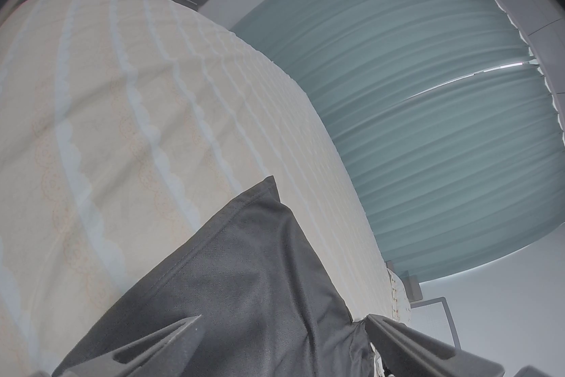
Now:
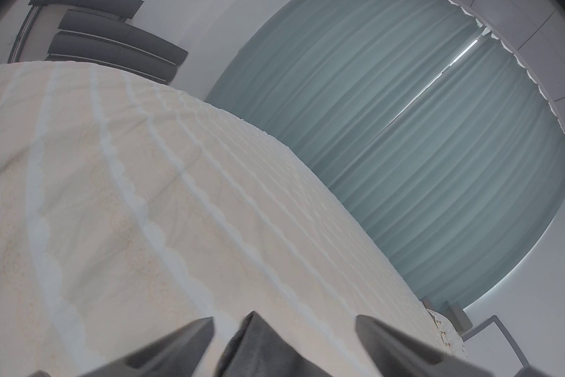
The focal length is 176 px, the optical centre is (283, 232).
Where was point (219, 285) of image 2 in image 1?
[263, 157]
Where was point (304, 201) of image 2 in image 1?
[308, 140]
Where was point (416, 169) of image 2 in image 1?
[415, 147]
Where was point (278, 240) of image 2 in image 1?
[288, 153]
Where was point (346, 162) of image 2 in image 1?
[355, 121]
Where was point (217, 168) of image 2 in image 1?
[260, 103]
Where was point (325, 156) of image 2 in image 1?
[338, 110]
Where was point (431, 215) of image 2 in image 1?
[416, 191]
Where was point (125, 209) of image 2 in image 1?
[227, 113]
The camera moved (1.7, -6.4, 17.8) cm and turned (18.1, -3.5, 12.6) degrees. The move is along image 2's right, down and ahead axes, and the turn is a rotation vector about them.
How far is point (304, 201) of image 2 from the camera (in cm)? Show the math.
Same point in image 1: (308, 140)
Lens distortion: too large to triangulate
Estimated depth ≈ 43.8 cm
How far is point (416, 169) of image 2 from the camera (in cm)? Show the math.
Same point in image 1: (415, 147)
Lens distortion: too large to triangulate
Estimated depth ≈ 105.0 cm
